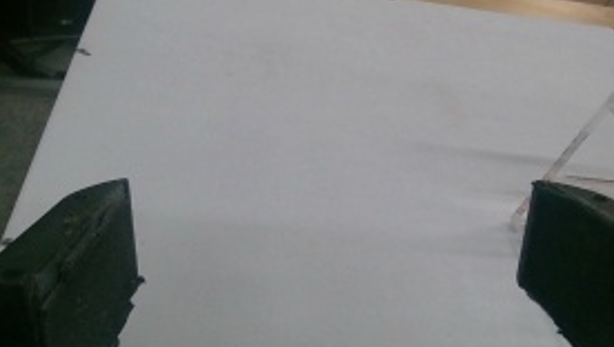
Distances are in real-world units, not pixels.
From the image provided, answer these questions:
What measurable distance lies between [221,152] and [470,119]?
14.6 centimetres

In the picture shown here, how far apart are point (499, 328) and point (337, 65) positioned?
0.562 feet

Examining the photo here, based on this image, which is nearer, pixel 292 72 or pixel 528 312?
pixel 528 312

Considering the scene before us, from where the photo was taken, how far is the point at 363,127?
0.25m

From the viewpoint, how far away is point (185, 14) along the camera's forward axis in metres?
0.29

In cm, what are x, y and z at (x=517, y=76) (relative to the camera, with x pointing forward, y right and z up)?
(32.9, 13.8, 6.3)

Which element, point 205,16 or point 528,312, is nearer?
point 528,312

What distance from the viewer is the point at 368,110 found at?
0.26 meters

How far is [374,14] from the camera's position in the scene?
35.0cm

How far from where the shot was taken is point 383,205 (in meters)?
0.21

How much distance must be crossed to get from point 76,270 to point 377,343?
11.9cm

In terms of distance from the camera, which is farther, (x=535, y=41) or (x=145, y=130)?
(x=535, y=41)

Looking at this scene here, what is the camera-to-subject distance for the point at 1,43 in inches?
48.84

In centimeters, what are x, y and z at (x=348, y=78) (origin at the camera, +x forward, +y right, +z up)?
(28.1, 2.3, 5.4)

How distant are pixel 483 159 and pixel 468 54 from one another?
112 mm

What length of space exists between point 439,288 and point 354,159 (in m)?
0.07

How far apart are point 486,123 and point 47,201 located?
0.23m

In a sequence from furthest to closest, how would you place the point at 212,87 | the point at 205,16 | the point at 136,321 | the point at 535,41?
the point at 535,41 → the point at 205,16 → the point at 212,87 → the point at 136,321

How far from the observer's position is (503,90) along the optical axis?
0.31m

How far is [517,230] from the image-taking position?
0.22 metres

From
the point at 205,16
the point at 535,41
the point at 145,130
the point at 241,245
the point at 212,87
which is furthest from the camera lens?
the point at 535,41

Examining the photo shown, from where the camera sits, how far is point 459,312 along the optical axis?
18.2cm

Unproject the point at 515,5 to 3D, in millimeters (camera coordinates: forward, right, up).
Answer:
(477, 196, 159)
